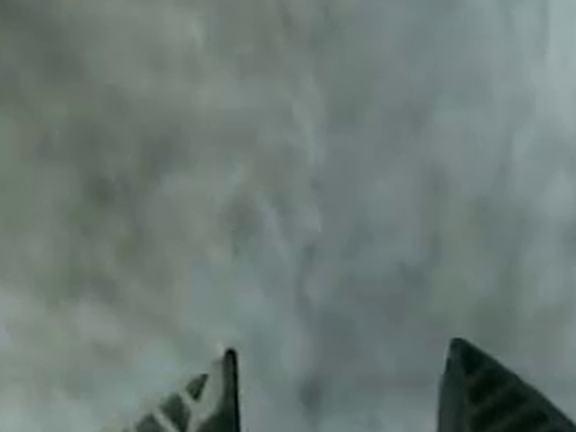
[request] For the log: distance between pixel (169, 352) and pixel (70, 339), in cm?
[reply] 1.2 centimeters
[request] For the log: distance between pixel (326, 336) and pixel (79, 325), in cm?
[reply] 3.0 centimeters
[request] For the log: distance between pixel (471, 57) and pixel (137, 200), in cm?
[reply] 4.2 centimeters
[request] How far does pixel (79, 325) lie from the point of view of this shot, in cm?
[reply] 12.5 centimeters
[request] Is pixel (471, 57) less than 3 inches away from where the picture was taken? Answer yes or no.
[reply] No
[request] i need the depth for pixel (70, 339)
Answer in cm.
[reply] 12.6 centimeters
